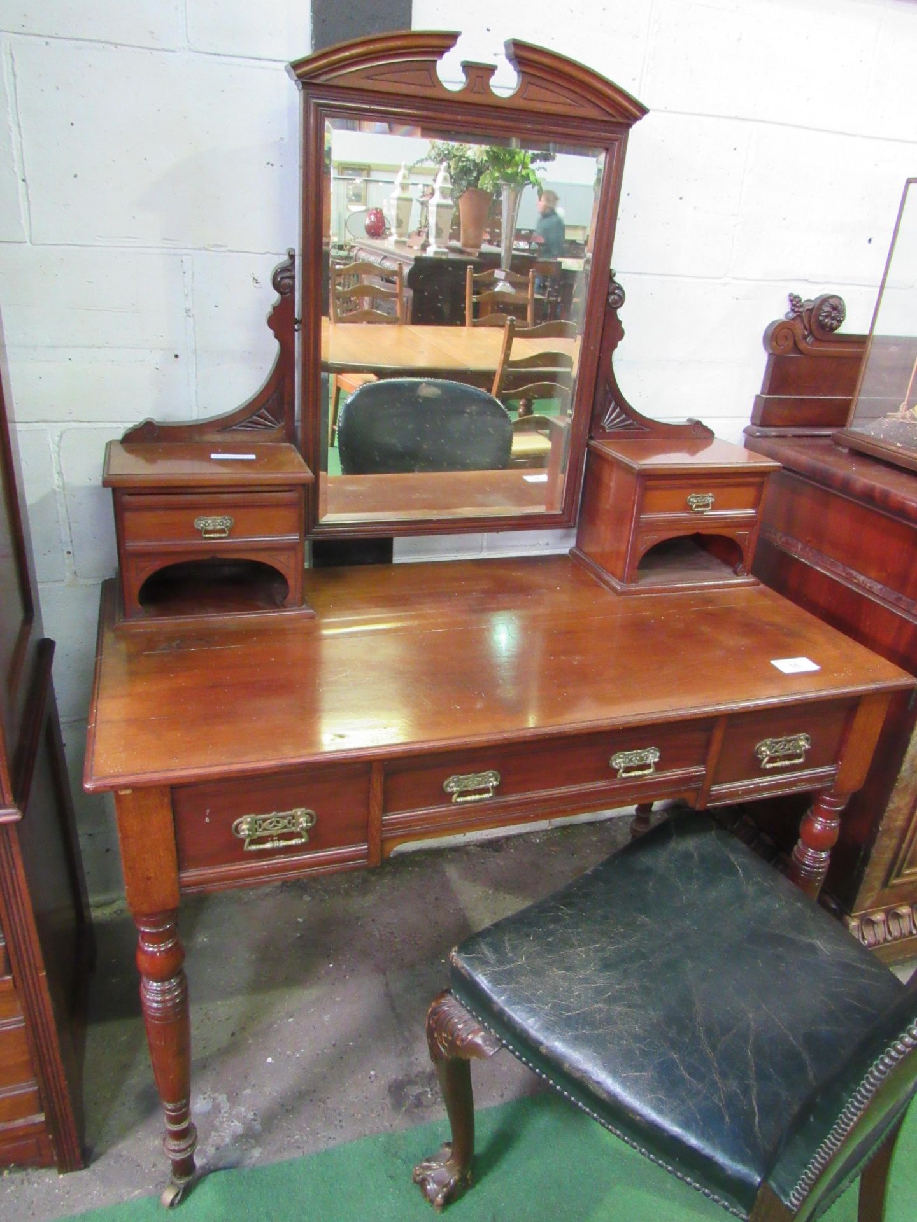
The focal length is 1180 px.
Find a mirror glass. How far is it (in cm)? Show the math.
Pixel: (450, 319)
Edge pixels: (435, 517), (461, 136)
Span in pixels = √((461 - 435)² + (517 - 136)²) = 382 px
Physical span ≈ 59.6 cm
Depth = focal length × physical span / span in pixels = 1180 × 59.6 / 382 = 184.1 cm
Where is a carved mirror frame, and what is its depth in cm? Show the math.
Pixel: (458, 111)
Edge pixels: (450, 529), (454, 34)
Span in pixels = √((454 - 450)² + (529 - 34)²) = 495 px
Physical span ≈ 73.3 cm
Depth = focal length × physical span / span in pixels = 1180 × 73.3 / 495 = 174.7 cm
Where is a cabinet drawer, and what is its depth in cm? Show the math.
Pixel: (544, 766)
Edge pixels: (385, 788), (705, 744)
Span in pixels = √((705 - 385)² + (788 - 744)²) = 323 px
Physical span ≈ 44.3 cm
Depth = focal length × physical span / span in pixels = 1180 × 44.3 / 323 = 161.8 cm
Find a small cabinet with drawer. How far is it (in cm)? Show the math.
Pixel: (208, 528)
Edge pixels: (115, 513), (304, 545)
Span in pixels = √((304 - 115)² + (545 - 513)²) = 192 px
Physical span ≈ 27.6 cm
Depth = focal length × physical span / span in pixels = 1180 × 27.6 / 192 = 169.6 cm
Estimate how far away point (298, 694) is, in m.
1.555
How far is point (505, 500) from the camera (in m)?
1.992
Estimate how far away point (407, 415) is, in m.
1.876
